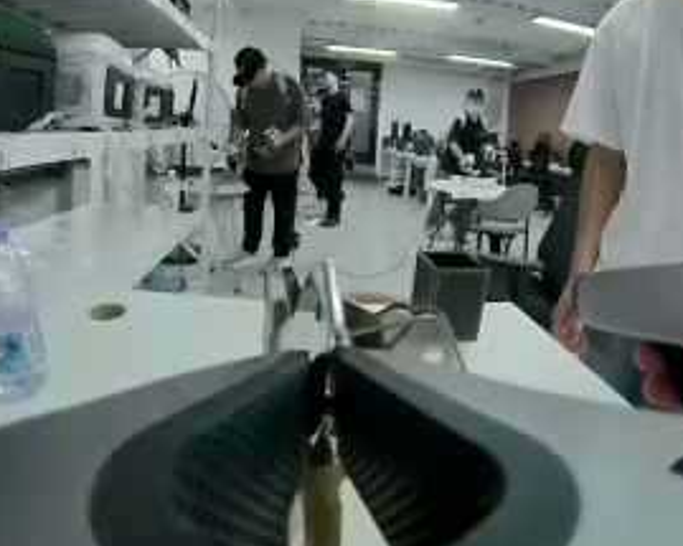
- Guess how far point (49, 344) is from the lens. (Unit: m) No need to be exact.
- 0.5 meters
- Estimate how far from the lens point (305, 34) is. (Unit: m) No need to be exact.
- 4.2 meters
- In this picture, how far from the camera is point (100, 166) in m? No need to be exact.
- 1.7 meters
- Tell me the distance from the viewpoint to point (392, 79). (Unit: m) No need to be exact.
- 4.5 meters
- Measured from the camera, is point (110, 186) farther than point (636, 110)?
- yes
